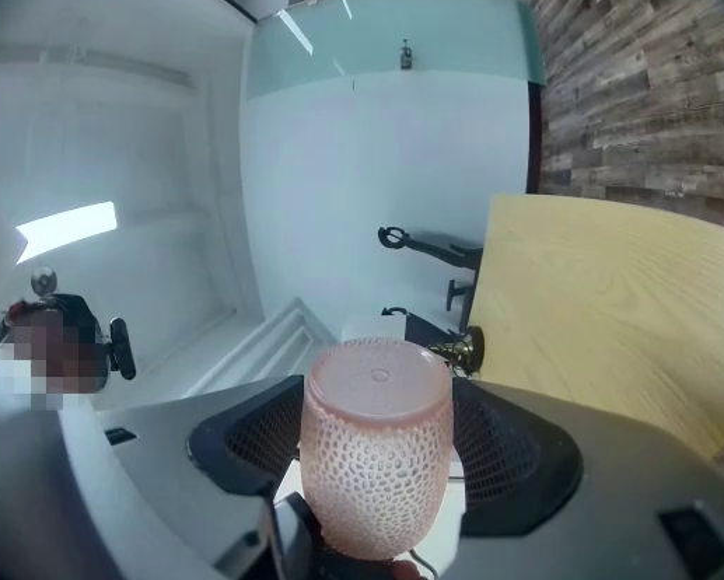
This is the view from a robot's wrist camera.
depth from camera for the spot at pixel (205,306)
Roughly 234.5 cm from the viewpoint.

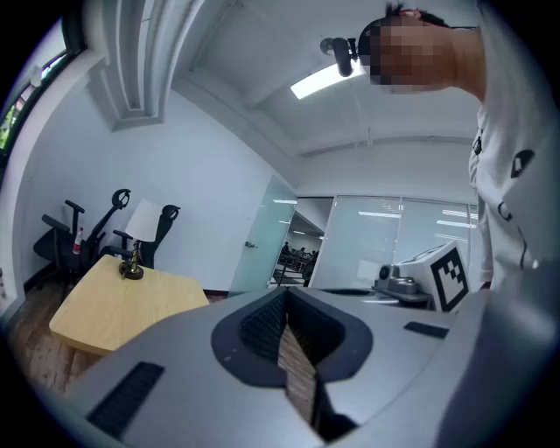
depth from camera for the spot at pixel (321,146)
Roughly 244.6 cm from the viewpoint.

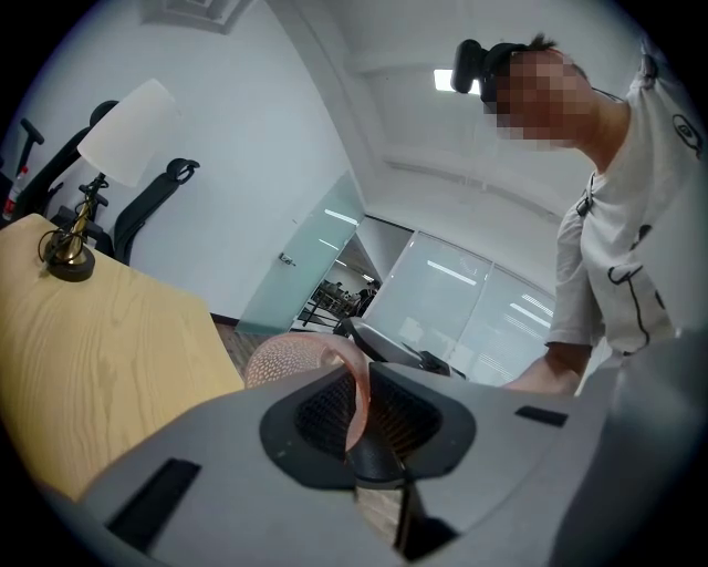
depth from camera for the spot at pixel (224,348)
Roughly 34.1 cm from the viewpoint.

